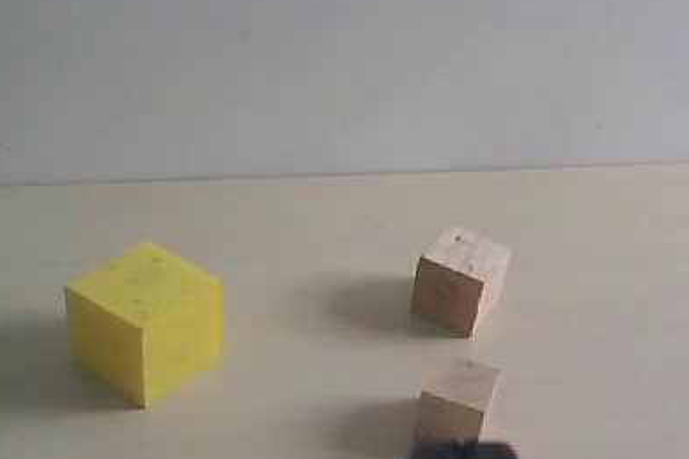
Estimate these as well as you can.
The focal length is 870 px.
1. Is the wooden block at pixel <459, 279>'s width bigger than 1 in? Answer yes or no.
Yes.
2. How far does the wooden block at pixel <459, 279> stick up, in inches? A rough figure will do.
In this pose, the height of the wooden block at pixel <459, 279> is 2 in.
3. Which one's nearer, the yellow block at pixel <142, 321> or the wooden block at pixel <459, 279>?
Of the yellow block at pixel <142, 321> and the wooden block at pixel <459, 279>, nearest the camera position is the yellow block.
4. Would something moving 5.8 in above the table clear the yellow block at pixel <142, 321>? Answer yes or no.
Yes.
